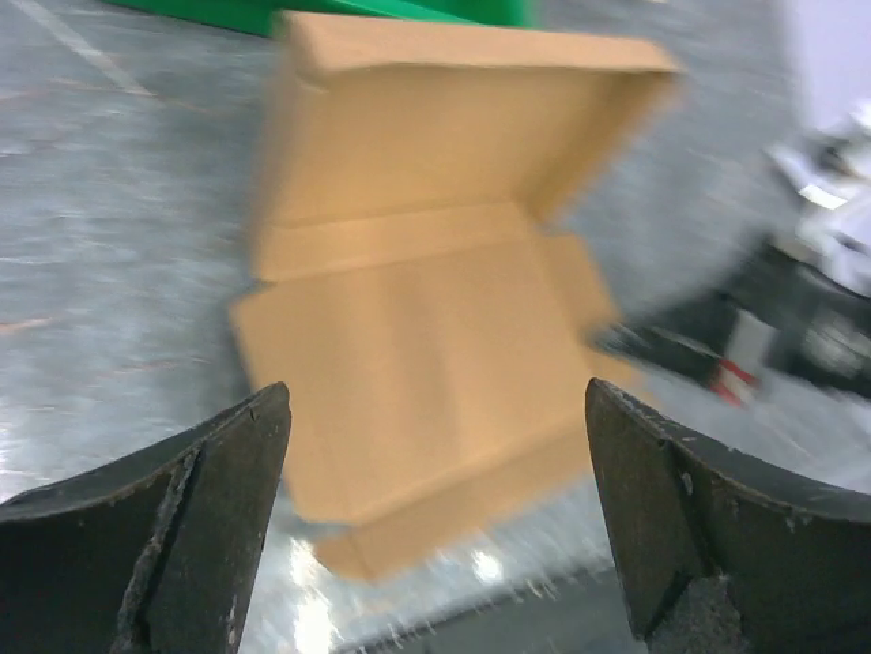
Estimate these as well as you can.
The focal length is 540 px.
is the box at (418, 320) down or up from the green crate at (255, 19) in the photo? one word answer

down

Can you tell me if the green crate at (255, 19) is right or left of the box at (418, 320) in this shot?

left

